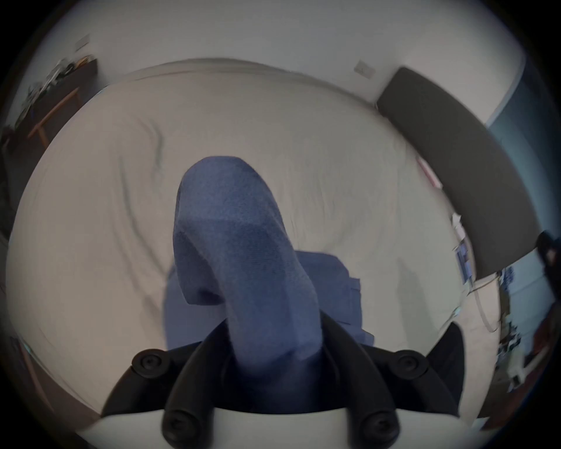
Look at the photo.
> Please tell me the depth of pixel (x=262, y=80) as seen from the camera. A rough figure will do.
54 cm
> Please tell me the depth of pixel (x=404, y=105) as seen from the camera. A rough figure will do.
77 cm
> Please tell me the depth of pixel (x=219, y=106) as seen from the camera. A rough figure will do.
35 cm
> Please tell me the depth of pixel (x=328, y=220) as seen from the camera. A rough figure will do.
27 cm
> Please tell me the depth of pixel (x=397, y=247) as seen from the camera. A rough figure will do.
30 cm
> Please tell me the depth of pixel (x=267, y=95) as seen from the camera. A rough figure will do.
46 cm
